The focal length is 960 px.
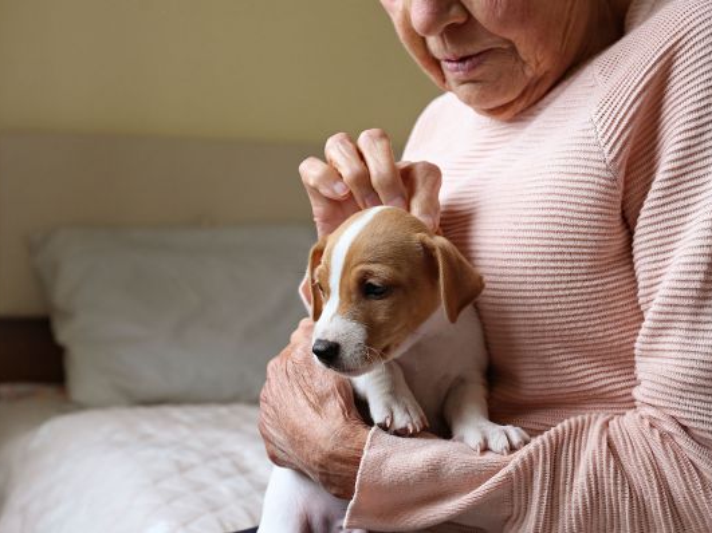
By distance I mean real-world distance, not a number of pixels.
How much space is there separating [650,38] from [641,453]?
0.42 m

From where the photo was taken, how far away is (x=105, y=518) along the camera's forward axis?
162 centimetres

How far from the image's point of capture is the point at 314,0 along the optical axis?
285cm

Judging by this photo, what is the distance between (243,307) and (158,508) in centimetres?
102

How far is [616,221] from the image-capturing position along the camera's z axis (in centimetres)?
98

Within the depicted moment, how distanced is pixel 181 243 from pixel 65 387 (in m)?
0.52

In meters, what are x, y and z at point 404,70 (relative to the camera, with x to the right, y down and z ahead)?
(0.15, -0.61, 2.96)

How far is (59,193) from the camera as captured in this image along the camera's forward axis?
2.64 metres

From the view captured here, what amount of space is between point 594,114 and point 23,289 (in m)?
2.02

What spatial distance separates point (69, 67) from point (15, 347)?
79 centimetres

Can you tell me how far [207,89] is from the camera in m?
2.80

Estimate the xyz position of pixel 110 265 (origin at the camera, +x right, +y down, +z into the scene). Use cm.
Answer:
(-63, 0, 250)

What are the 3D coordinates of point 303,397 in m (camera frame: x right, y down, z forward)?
(-0.06, 0.15, 1.08)

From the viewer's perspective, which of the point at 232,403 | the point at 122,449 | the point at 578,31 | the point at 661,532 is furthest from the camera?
the point at 232,403

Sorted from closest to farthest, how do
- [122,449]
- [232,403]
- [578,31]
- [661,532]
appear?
[661,532]
[578,31]
[122,449]
[232,403]

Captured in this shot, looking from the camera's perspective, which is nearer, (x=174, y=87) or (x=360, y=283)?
(x=360, y=283)

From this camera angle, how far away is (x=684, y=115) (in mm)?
915

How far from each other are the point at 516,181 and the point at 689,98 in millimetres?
227

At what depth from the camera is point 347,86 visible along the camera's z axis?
2.93 meters

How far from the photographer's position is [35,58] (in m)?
2.65

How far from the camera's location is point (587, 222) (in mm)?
985

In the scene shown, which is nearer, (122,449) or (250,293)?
(122,449)

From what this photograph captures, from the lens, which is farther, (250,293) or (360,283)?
(250,293)
